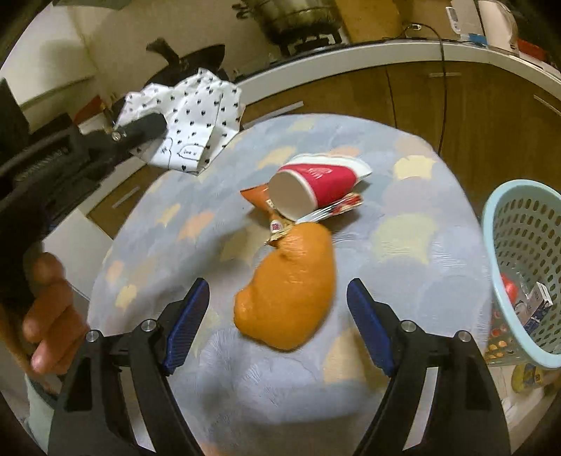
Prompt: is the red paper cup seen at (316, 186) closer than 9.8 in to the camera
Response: Yes

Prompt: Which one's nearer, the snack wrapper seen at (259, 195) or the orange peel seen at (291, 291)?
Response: The orange peel

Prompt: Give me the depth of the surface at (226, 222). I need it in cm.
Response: ~24.6 cm

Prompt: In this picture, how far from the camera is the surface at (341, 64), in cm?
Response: ~34.9 cm

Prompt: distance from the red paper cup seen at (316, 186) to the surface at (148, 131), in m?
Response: ~0.128 m

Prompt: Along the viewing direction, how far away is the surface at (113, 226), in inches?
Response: ~23.2 in

